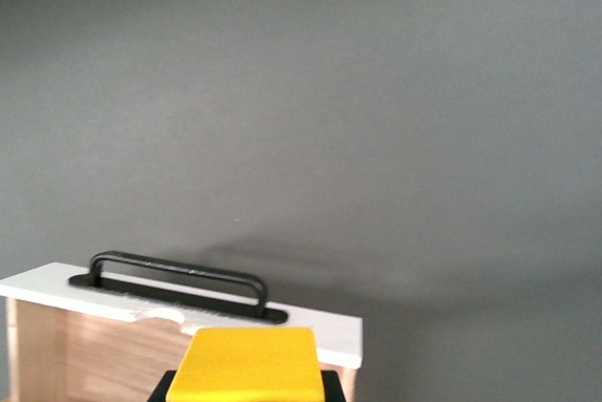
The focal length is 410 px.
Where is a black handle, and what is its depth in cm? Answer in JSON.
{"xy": [92, 280], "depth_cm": 36.3}
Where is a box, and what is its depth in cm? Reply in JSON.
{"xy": [90, 351], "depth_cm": 42.1}
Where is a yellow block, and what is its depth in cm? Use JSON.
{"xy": [246, 393], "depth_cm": 12.3}
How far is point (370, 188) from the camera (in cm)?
44.4
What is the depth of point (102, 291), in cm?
35.6
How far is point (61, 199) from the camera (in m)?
0.520
